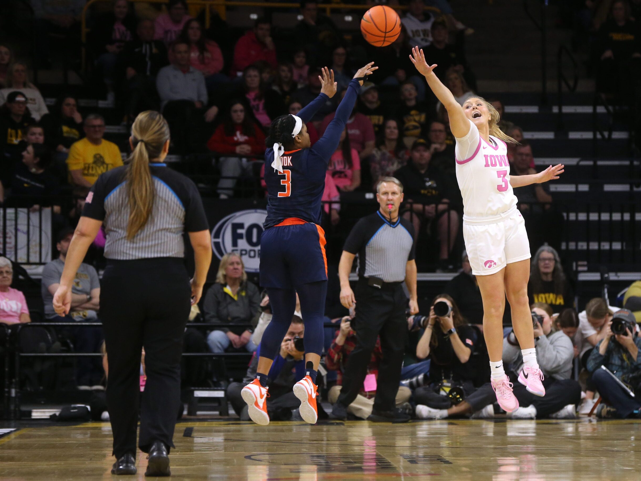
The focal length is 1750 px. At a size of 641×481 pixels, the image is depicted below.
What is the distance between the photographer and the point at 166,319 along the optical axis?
9.63 m

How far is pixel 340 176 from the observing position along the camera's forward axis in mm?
24015

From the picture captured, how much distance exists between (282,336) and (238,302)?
777 cm

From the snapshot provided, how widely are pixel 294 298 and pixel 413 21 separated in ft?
55.6

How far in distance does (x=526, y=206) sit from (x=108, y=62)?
23.1ft

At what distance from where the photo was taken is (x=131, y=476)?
961 centimetres

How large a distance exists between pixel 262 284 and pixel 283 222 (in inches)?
18.4

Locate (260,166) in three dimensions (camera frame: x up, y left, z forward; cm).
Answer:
(99, 81, 2352)

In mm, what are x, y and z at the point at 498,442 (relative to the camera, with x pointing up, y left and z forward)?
(-1499, -1324, 12982)

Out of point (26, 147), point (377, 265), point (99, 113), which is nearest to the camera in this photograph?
point (377, 265)

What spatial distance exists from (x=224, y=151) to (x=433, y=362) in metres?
6.85

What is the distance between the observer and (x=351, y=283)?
21937mm

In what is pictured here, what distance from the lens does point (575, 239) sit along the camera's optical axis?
24.5m

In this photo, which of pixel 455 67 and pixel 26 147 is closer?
pixel 26 147

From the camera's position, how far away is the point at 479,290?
66.5 ft

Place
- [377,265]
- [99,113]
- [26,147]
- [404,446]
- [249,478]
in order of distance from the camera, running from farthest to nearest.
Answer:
[99,113]
[26,147]
[377,265]
[404,446]
[249,478]

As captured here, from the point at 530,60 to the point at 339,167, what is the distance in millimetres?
9194

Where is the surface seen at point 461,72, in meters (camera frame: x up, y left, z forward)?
(2.63, -2.21, 27.32)

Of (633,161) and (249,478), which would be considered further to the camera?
(633,161)

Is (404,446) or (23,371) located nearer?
(404,446)

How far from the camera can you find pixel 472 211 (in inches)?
494

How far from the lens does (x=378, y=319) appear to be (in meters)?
17.1

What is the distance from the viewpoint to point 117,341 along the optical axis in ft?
31.7
